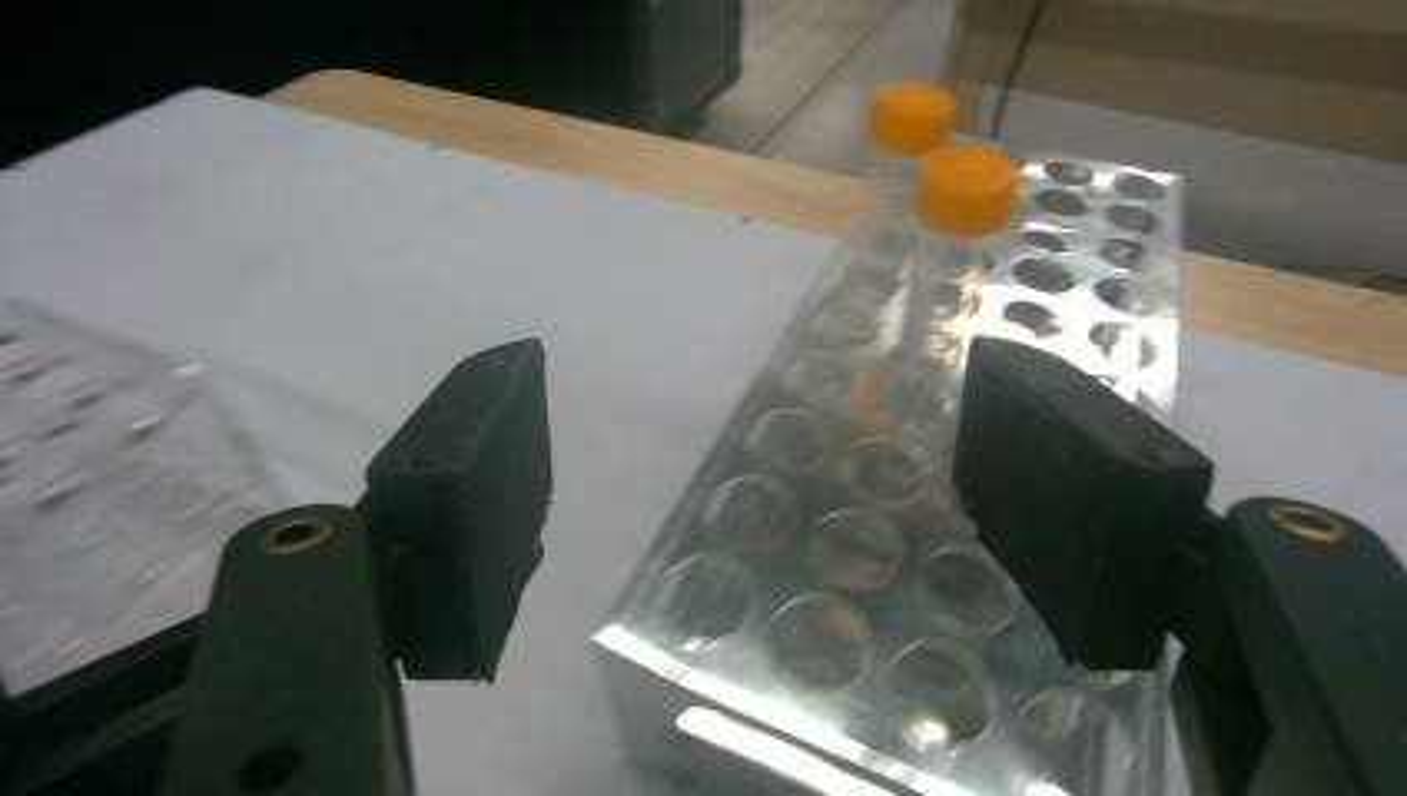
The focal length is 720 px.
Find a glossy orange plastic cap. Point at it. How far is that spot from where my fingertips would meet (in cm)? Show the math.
Where the fingertips would meet: pixel (759, 440), depth ≈ 11.2 cm
Glossy orange plastic cap: pixel (910, 107), depth ≈ 17.7 cm
Ahead = object depth - fingertip depth = 17.7 - 11.2 = 6.5 cm
Right of the fingertips ≈ 4.2 cm
Down from the fingertips ≈ -7.8 cm
Total distance = sqrt(ahead^2 + right^2 + down^2) = sqrt(6.5^2 + 4.2^2 + (-7.8)^2) = 11.0 cm
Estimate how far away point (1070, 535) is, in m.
0.080
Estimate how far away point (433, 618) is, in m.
0.074
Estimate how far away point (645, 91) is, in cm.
148.7
